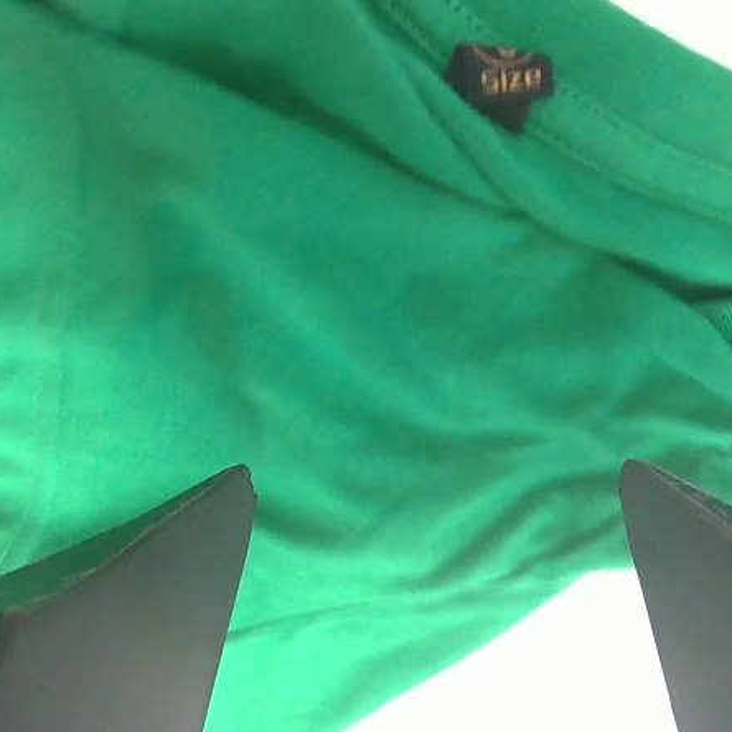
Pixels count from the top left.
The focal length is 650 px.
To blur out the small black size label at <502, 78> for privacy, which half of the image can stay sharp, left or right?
left
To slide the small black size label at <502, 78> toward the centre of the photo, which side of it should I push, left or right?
right
